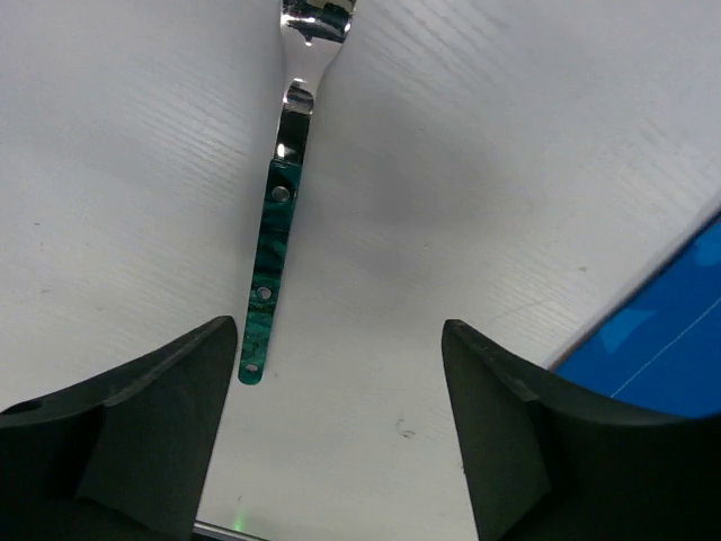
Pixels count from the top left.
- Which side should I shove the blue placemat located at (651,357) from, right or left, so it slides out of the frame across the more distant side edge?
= right
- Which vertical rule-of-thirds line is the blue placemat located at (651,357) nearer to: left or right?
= right
